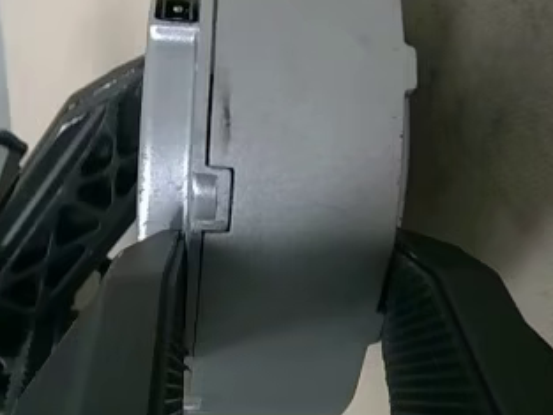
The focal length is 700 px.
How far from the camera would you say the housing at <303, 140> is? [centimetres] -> 8.5 centimetres
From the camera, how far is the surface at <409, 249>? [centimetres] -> 8.6 centimetres
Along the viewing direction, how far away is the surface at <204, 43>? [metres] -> 0.086 metres
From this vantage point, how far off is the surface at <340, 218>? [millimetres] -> 86 millimetres
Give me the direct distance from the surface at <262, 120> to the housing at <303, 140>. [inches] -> 0.2 inches
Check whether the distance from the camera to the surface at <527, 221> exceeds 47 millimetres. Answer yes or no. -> Yes
